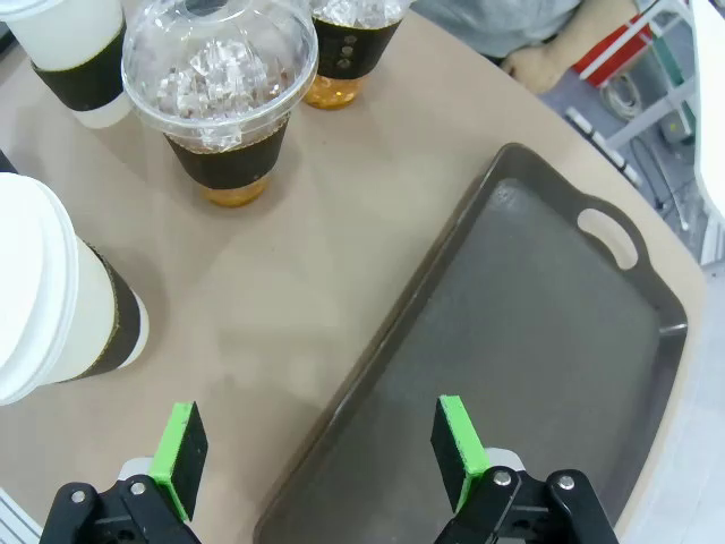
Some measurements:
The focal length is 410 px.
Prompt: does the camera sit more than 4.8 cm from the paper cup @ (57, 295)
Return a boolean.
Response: true

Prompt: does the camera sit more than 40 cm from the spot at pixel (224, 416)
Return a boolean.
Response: false

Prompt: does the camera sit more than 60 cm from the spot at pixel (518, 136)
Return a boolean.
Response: false

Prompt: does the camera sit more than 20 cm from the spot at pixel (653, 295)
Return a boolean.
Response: true

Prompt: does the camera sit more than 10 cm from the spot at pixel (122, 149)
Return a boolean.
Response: true

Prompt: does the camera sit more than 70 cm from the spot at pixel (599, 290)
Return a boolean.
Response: false

